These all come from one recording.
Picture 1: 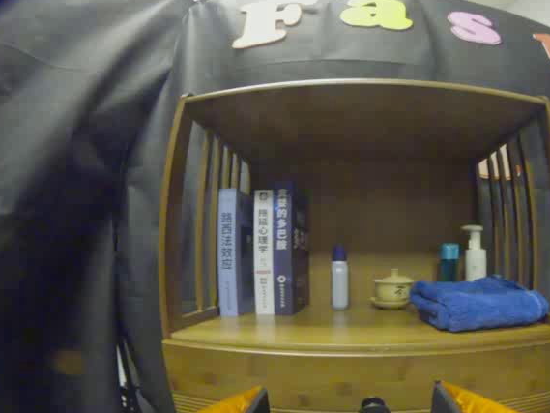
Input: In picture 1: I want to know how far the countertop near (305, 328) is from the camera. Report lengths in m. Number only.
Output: 0.405
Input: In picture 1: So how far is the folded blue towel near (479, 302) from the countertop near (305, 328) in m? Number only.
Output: 0.242
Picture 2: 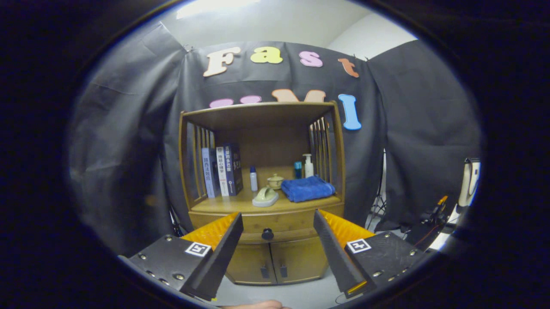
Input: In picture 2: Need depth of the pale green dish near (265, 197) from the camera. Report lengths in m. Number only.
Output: 0.458
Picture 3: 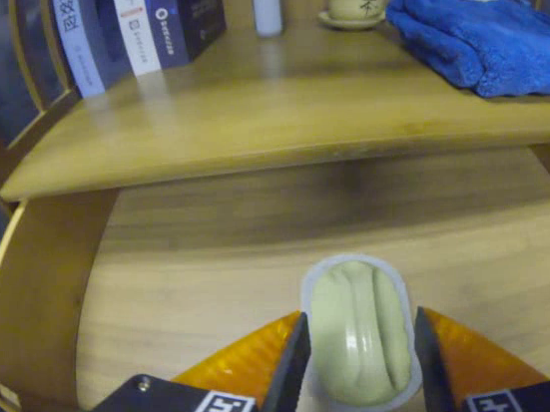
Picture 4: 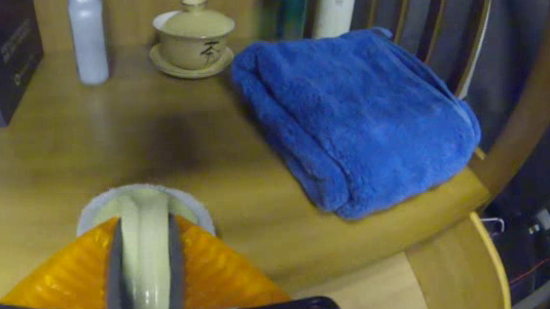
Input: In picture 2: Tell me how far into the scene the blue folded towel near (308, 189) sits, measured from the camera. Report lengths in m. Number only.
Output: 0.474
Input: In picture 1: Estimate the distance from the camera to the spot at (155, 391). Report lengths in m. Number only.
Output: 0.645
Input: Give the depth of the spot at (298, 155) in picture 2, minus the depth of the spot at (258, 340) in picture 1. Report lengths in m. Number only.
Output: 0.427
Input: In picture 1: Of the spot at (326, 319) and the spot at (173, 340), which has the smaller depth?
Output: spot at (173, 340)
